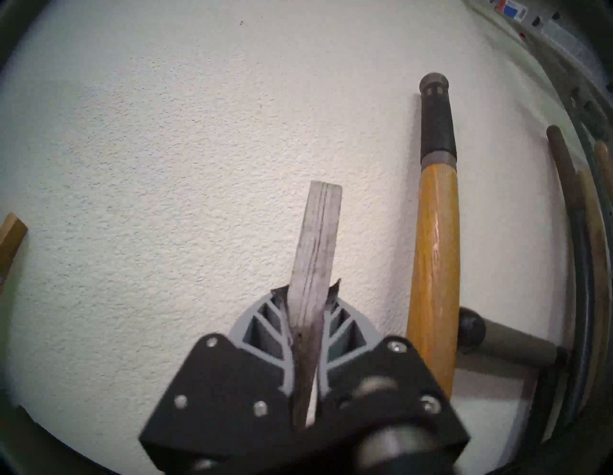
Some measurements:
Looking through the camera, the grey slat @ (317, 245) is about 12 cm away.
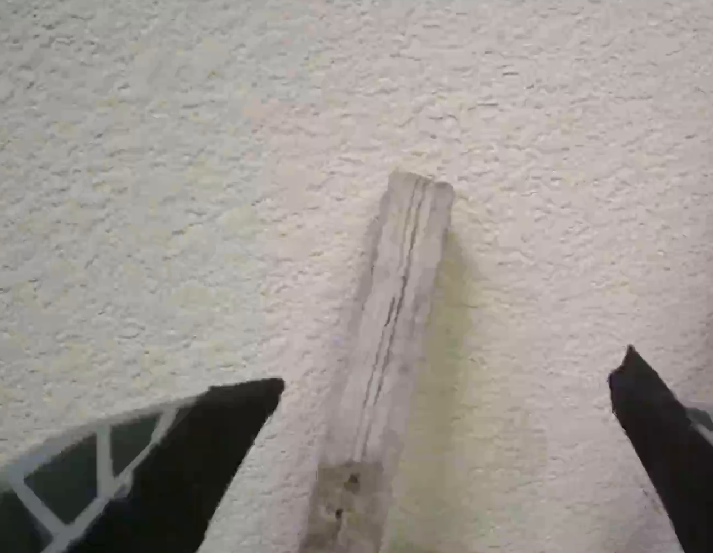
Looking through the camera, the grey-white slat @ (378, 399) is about 13 cm away.
